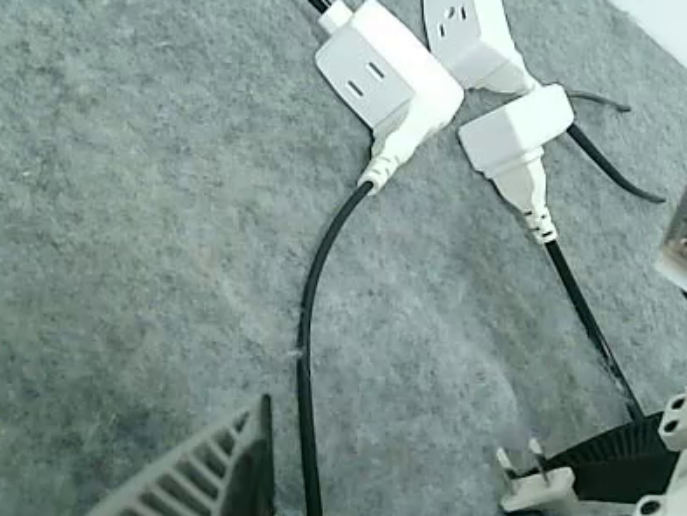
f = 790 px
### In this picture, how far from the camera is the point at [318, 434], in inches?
8.6 in

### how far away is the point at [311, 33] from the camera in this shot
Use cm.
29.3 cm

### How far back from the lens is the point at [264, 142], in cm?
25.3 cm

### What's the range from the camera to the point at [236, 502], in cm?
10.2 cm

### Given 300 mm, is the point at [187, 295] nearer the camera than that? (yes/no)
Yes

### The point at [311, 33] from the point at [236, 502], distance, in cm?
22.3 cm

